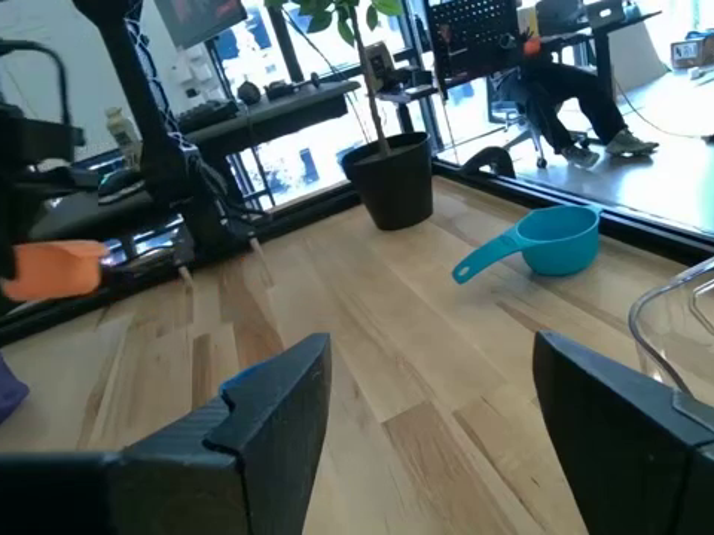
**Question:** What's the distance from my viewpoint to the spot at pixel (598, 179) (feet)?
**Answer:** 8.5 feet

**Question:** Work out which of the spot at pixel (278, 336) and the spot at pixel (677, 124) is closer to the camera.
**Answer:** The spot at pixel (278, 336)

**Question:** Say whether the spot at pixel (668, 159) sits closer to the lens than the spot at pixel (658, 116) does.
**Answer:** Yep

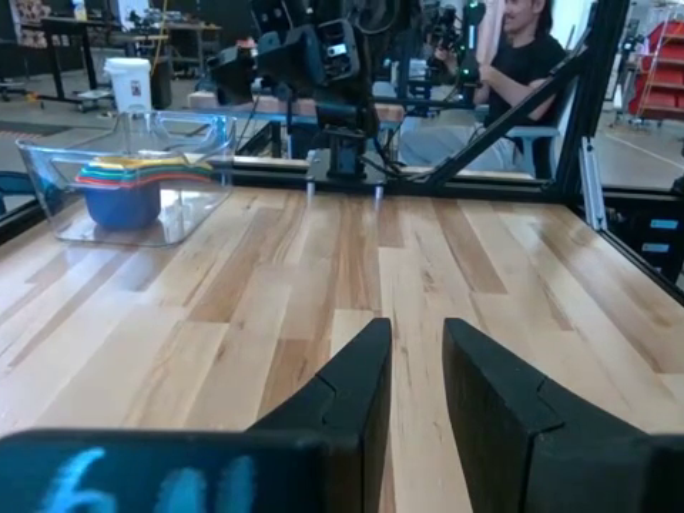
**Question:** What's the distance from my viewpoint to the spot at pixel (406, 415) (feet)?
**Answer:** 1.0 feet

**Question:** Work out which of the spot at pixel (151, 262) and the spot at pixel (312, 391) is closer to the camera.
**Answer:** The spot at pixel (312, 391)

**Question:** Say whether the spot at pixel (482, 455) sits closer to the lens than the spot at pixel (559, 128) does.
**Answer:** Yep

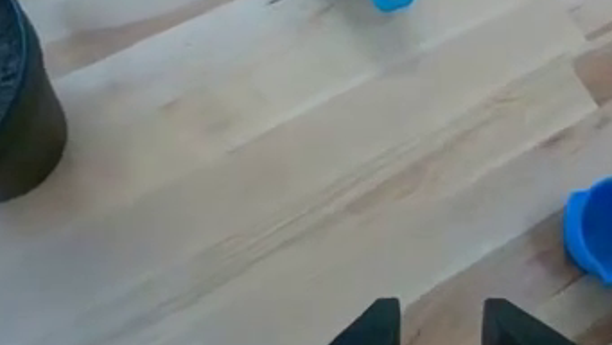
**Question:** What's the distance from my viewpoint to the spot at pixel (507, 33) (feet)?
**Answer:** 1.3 feet

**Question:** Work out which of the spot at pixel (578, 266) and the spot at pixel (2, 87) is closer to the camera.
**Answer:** The spot at pixel (2, 87)

